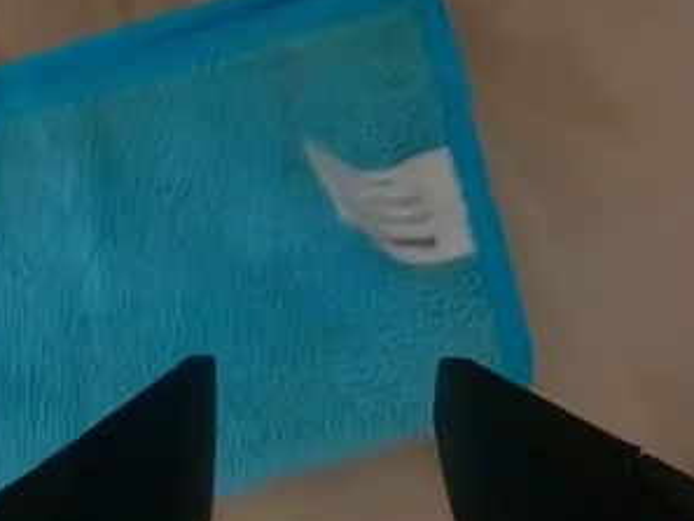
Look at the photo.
the surface at [531, 445] camera range: 7.9 centimeters
the surface at [321, 45] camera range: 17.8 centimeters
the surface at [22, 358] camera range: 17.4 centimeters
the surface at [664, 447] camera range: 16.9 centimeters
the surface at [594, 31] camera range: 17.7 centimeters
the surface at [61, 512] camera range: 6.0 centimeters
depth of the surface at [599, 269]: 17.3 centimeters
true distance the surface at [531, 445] to the surface at [321, 45]: 12.3 centimeters
